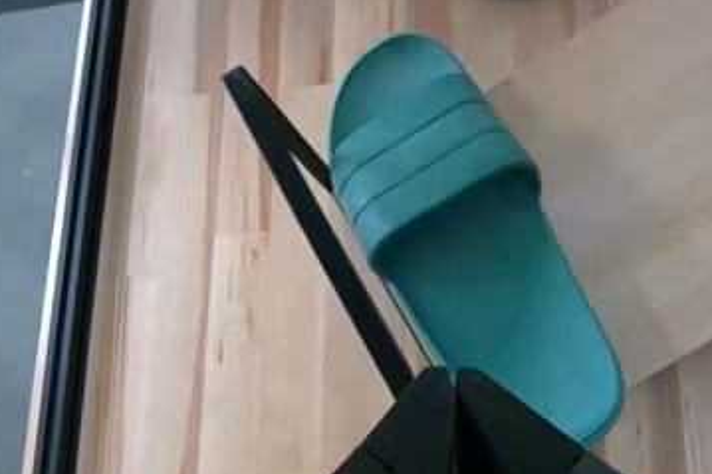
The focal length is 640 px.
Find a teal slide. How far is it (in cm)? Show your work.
Location: (435, 175)
Opposite edges: (399, 300), (539, 207)
Apparent size = √((539 − 399)² + (300 − 207)²) = 168 px
Physical size ≈ 8.7 cm
Depth = focal length × physical size ÷ apparent size = 640 × 8.7 ÷ 168 = 33.1 cm
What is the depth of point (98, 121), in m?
0.505
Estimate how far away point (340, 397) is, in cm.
42.4
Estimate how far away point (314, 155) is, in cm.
39.5
